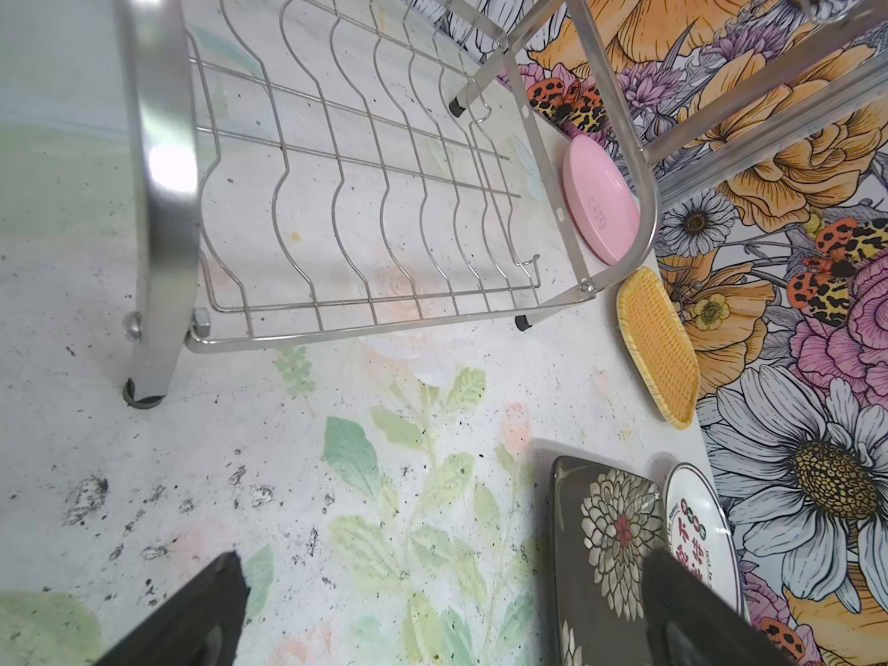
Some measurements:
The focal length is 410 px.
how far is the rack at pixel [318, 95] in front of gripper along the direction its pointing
Approximately 11.7 in.
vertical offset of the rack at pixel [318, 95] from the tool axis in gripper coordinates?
Shift 4.3 in up.
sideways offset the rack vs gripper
Just about 3.7 in left.
